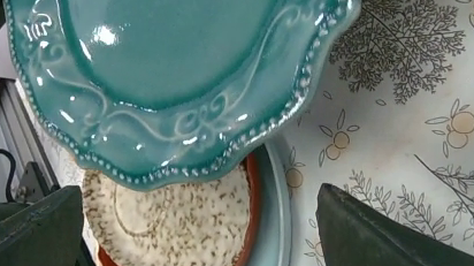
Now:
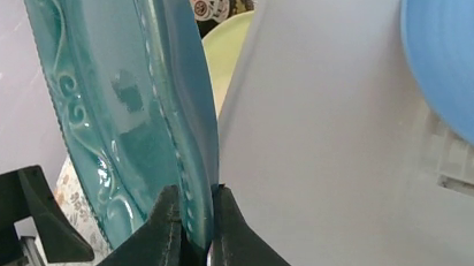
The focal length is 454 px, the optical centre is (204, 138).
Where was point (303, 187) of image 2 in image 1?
out of view
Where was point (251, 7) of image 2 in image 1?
out of view
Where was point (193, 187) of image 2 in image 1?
moved
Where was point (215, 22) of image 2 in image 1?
out of view
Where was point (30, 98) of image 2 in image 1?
out of view
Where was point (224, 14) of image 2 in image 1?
out of view
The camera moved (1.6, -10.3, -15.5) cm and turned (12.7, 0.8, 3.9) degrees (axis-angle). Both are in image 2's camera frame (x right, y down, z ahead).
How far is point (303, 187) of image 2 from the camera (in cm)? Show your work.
In image 1: out of view, so can't triangulate
Depth ≈ 25.9 cm
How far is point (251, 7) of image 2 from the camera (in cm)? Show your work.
In image 1: out of view, so can't triangulate
Depth ≈ 50.3 cm
